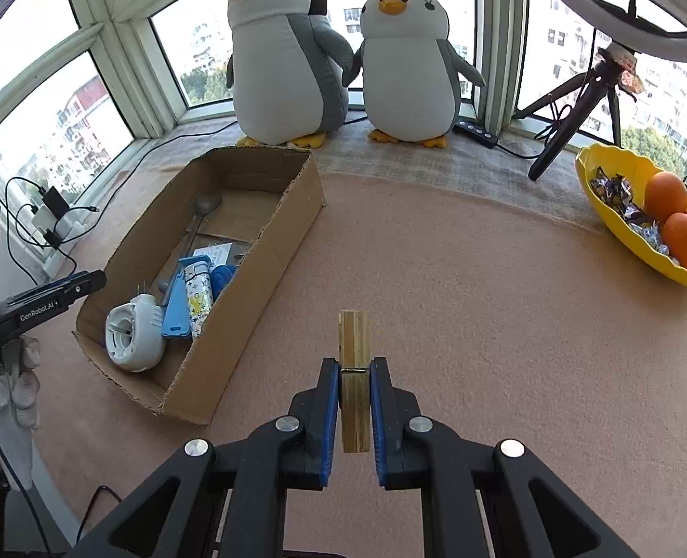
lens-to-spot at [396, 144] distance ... 14.2in.
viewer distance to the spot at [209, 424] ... 7.9in.
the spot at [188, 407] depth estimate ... 6.8in.
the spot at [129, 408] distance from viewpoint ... 8.4in.
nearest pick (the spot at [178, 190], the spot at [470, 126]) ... The spot at [178, 190].
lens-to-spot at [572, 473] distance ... 5.2in.
